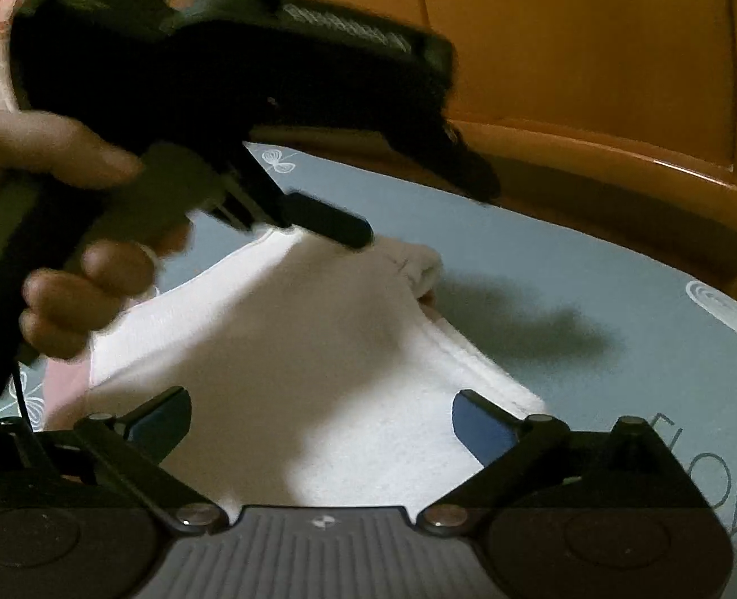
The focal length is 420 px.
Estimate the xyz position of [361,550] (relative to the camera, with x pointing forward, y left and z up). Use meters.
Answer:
(0.051, 0.000, -0.035)

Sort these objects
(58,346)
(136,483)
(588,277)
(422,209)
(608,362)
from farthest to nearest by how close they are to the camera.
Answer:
1. (422,209)
2. (588,277)
3. (608,362)
4. (58,346)
5. (136,483)

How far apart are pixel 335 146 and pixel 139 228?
15.85 inches

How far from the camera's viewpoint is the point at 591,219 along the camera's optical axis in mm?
262

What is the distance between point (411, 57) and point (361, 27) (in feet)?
0.049

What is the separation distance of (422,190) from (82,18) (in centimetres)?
31.8

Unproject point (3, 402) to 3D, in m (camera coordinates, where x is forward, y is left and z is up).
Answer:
(0.247, 0.308, -0.092)

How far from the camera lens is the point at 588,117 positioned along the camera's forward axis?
9.06 inches

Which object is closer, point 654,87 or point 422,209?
point 654,87

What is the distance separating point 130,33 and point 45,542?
112 millimetres

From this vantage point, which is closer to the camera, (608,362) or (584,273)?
(608,362)

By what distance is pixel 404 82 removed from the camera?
10.1 cm

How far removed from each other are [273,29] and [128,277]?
88 millimetres

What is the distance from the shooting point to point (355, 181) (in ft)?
1.362

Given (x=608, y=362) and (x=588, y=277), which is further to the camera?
(x=588, y=277)

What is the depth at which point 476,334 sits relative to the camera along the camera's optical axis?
21.3 cm

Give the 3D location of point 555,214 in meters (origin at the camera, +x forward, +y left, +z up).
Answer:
(0.287, -0.141, 0.062)

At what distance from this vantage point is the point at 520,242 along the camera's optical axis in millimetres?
268

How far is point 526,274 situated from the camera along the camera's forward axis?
0.242 meters

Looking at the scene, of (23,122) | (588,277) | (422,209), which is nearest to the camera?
(23,122)

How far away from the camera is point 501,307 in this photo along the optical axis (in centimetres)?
22.5

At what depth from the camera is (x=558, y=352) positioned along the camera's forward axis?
0.190m

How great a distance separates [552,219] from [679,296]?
4.79 inches
